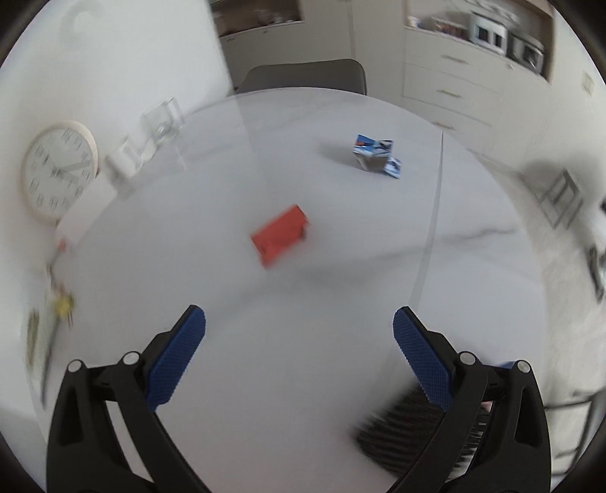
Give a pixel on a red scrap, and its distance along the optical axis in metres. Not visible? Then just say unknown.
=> (280, 235), 0.279 meters
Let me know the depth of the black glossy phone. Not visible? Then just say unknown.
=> unknown
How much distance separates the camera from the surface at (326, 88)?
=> Approx. 0.607 meters
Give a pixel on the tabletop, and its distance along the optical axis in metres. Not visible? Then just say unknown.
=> (341, 288), 0.260 meters
